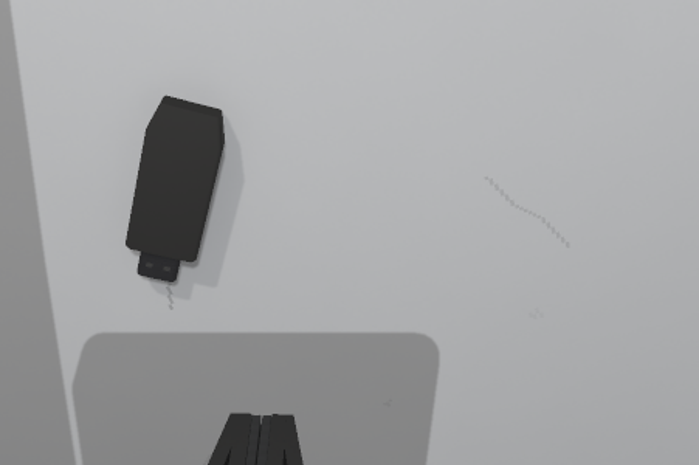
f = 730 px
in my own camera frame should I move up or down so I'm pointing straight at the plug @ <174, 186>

Go up to aim at the plug @ <174, 186>.

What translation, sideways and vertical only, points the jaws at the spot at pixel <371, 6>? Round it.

Move the gripper 2 centimetres right and 7 centimetres up.

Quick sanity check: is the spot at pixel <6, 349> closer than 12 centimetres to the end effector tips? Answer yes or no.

Yes

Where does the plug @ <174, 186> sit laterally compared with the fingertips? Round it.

2 centimetres left, more or less.

